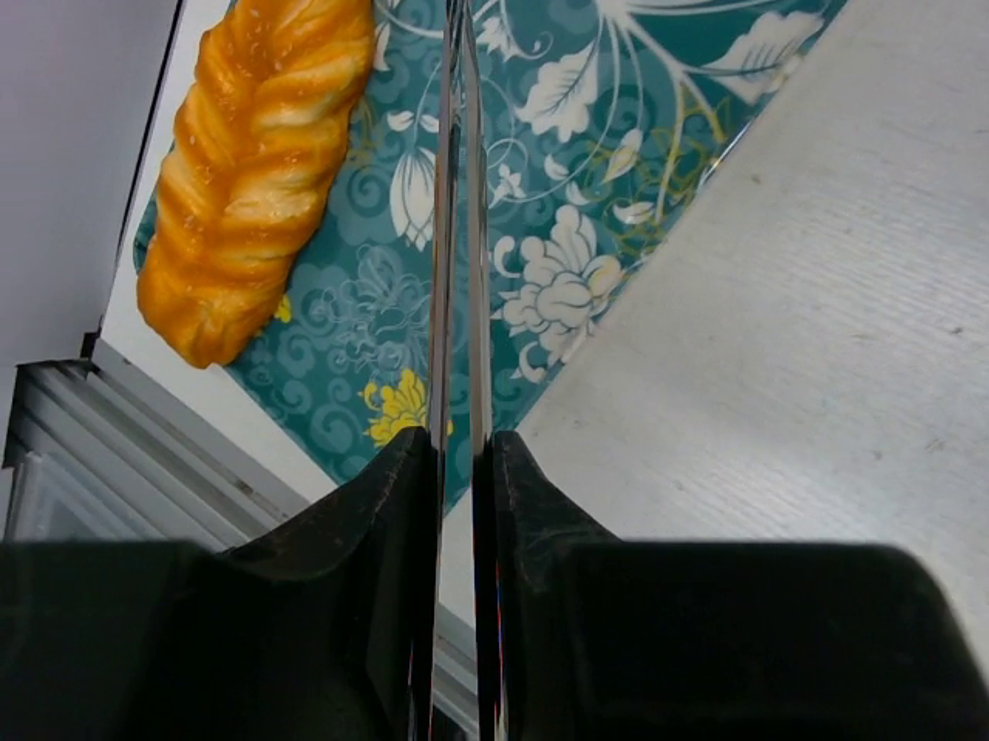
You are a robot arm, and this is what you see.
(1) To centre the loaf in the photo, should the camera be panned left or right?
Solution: Left.
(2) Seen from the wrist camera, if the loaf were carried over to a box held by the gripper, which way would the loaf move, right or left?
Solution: Right.
